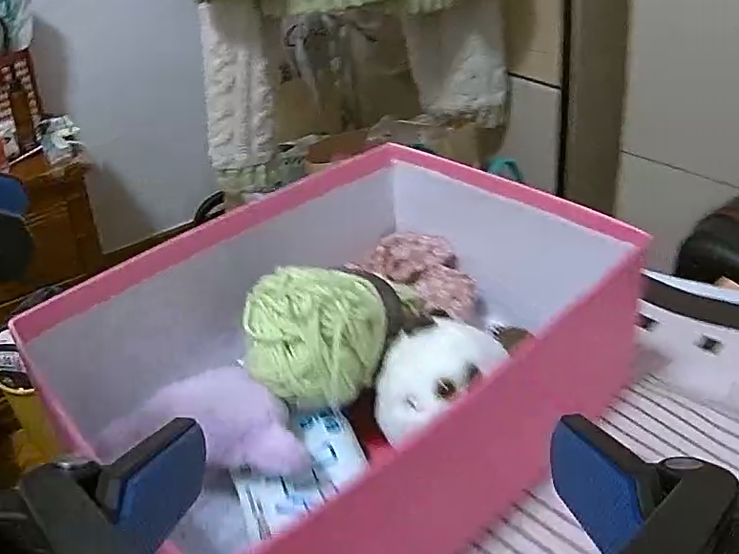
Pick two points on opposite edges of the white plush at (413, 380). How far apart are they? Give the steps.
Real size ~ 7.0 cm
Opposite edges: (374, 412), (480, 327)
Apparent size = sqrt((480 - 374)**2 + (412 - 327)**2) = 136 px
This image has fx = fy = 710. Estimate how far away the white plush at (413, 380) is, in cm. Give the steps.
Depth = focal length * real size / apparent size = 710 * 7.0 / 136 = 36.5 cm
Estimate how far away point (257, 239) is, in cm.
43.4
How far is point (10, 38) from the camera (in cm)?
124.5
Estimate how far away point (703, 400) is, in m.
0.413
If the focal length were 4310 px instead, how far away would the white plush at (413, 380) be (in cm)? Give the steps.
Depth = focal length * real size / apparent size = 4310 * 7.0 / 136 = 221.8 cm
